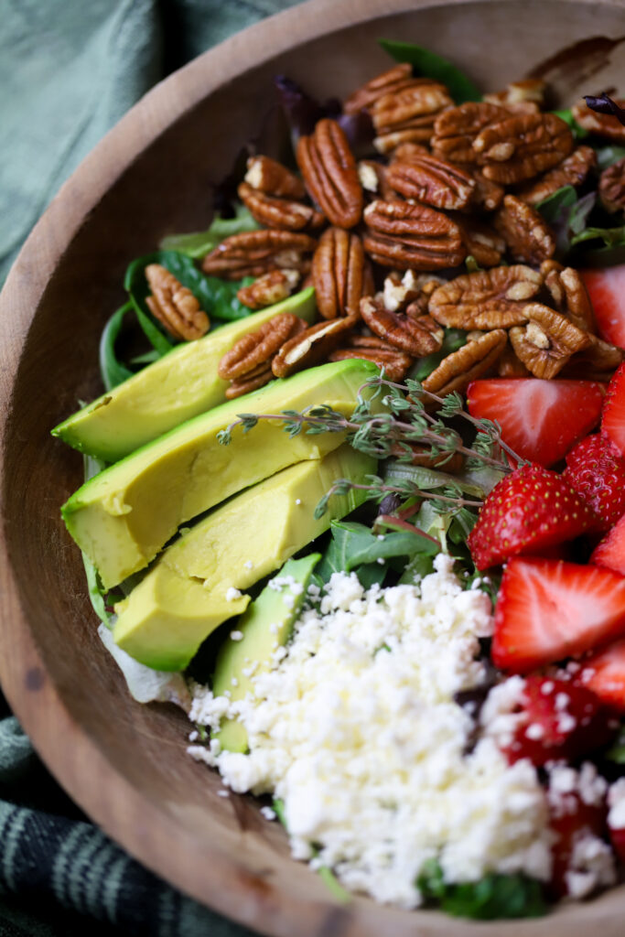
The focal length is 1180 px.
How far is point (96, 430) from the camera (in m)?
0.321
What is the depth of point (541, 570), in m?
0.292
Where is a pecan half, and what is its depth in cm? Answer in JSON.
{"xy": [258, 254], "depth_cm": 35.1}
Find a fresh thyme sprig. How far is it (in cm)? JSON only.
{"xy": [400, 441], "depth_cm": 31.7}
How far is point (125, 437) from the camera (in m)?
0.324
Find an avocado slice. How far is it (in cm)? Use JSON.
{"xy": [199, 469], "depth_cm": 31.5}
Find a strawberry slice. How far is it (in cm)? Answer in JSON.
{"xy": [538, 414], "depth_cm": 32.6}
